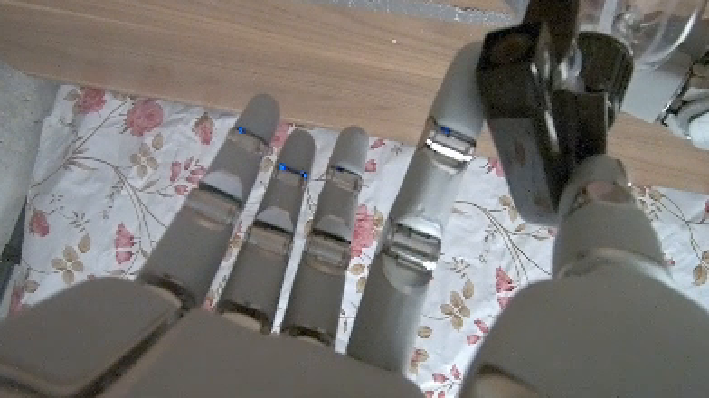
Not the pixel distance, the real one: how far is the spot at pixel (469, 310) from the spot at pixel (368, 187)? Give it in meters.
The straight-line distance between the spot at pixel (469, 310) and the spot at pixel (368, 187) is 0.230 metres.
the spot at pixel (76, 9) vs the spot at pixel (84, 199), which is further away
When the spot at pixel (76, 9) and the spot at pixel (84, 199) are compared by camera distance, the farther is the spot at pixel (84, 199).
what depth is the spot at pixel (469, 310) at
Give it in meters.
From where the picture was taken, the spot at pixel (469, 310) is about 0.592 metres away.
